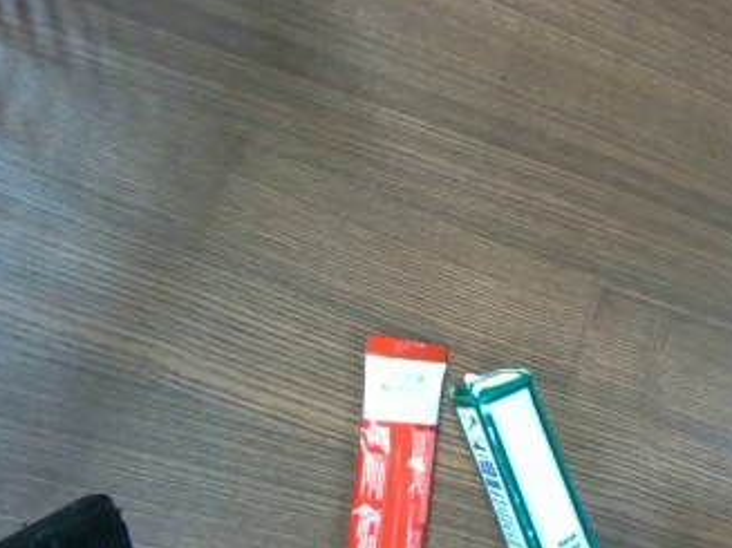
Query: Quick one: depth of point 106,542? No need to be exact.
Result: 10 cm
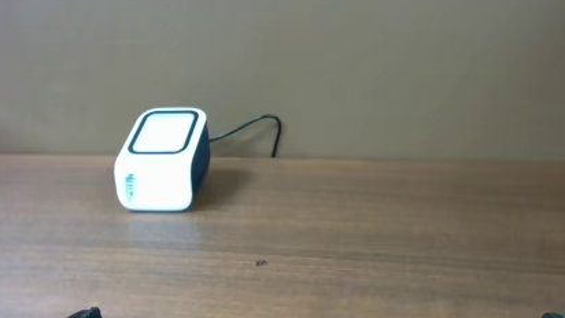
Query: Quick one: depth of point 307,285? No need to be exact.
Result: 39 cm
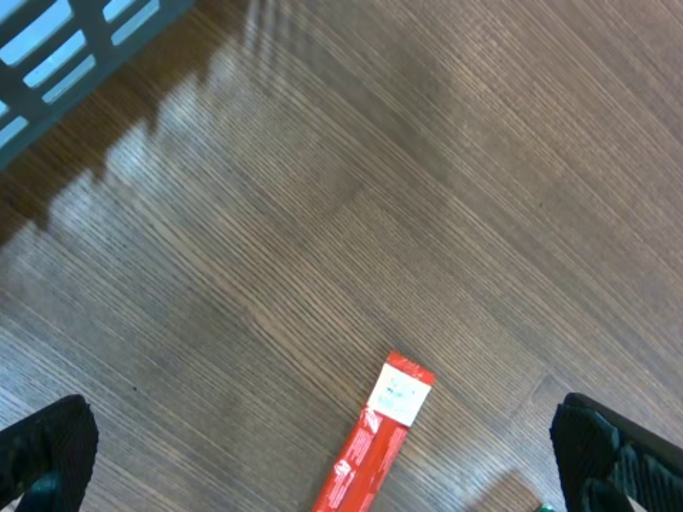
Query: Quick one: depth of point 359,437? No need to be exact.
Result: 25 cm
